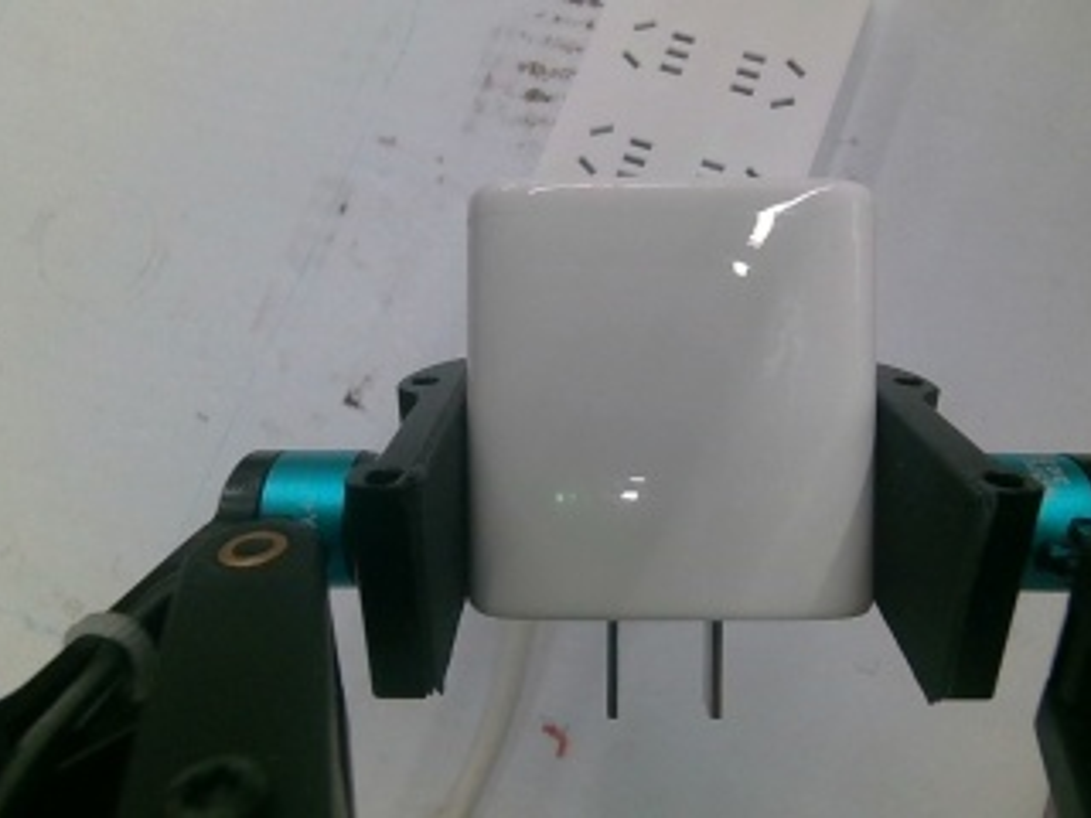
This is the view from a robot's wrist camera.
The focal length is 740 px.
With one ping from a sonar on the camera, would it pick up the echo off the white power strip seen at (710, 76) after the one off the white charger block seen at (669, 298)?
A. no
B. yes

B

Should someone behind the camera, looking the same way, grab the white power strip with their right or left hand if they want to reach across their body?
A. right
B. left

B

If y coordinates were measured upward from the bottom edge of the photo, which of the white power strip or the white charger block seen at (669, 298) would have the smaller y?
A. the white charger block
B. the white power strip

A

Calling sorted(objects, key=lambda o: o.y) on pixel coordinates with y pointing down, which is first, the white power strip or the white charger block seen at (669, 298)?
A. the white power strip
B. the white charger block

A

